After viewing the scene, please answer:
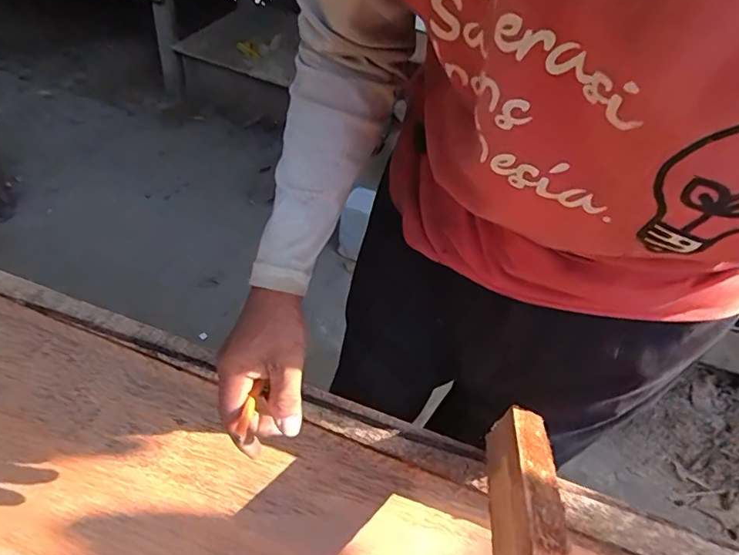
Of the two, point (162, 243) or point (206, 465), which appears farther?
point (162, 243)

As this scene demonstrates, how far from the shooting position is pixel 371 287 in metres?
0.642

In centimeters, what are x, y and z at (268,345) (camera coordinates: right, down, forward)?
(-8.5, 5.7, 40.0)

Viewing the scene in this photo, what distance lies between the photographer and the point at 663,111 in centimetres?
21.9

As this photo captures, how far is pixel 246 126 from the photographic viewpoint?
75.01 inches

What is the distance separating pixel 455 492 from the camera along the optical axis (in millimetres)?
556

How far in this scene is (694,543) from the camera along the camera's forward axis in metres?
0.519

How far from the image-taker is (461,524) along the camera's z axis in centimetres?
54.7

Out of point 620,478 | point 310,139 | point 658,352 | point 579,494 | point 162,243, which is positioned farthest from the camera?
point 162,243

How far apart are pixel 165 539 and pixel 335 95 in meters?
0.470

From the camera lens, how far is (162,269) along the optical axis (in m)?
1.666

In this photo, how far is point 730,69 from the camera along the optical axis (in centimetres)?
20.2

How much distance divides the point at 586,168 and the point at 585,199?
0.022m

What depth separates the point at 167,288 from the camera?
1671 millimetres

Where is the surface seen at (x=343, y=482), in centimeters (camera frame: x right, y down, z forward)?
(-3.2, 23.8, 55.6)

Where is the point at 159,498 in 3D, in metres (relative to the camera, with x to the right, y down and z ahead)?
(-0.234, 0.247, 0.509)

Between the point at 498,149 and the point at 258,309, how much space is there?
0.742ft

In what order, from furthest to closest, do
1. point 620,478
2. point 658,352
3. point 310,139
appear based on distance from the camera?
point 620,478, point 658,352, point 310,139

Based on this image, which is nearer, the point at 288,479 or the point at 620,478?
the point at 288,479

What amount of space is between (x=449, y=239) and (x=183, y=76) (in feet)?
5.774

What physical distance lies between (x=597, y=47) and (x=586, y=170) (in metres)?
0.069

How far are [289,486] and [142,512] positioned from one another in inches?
6.40

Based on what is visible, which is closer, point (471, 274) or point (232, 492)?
point (471, 274)
